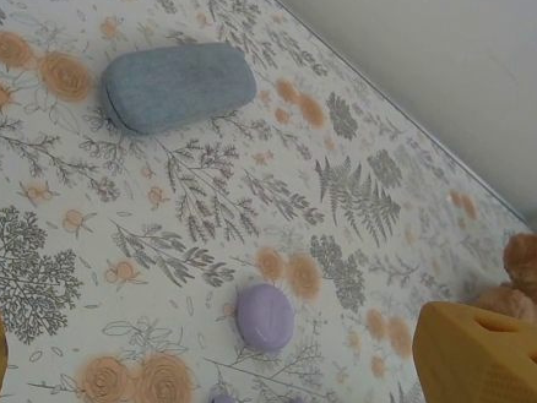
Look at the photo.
(1) Work out how far the small round lilac case at (264, 317) is from the grey-blue case at (178, 86). I need it in cm.
Solution: 18.2 centimetres
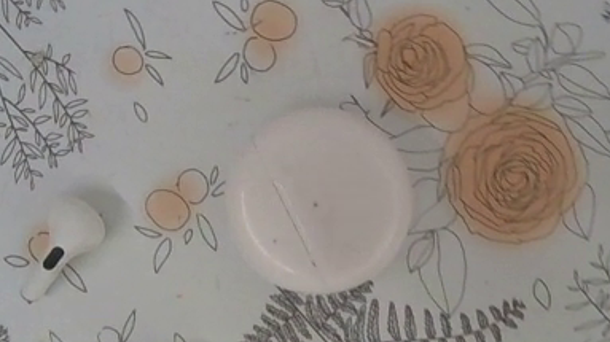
(2) Work out how far the white earbuds at (61, 244) is from the white case at (319, 199). I need it in cm.
Solution: 6.9 centimetres
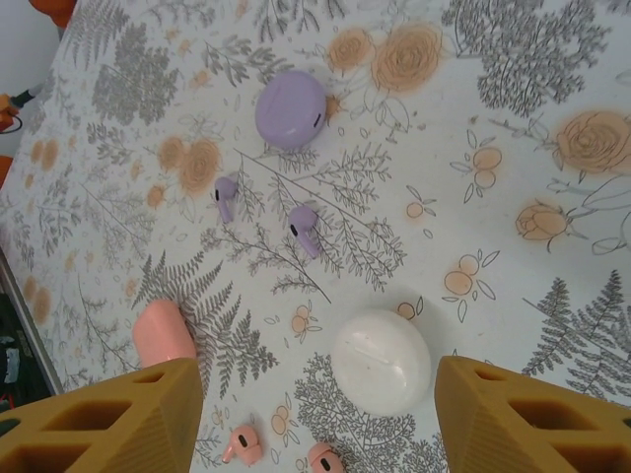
(3) Work out how far the white case at (380, 362) is from the lilac earbuds at (304, 229). I need it in cm.
Solution: 8.8 centimetres
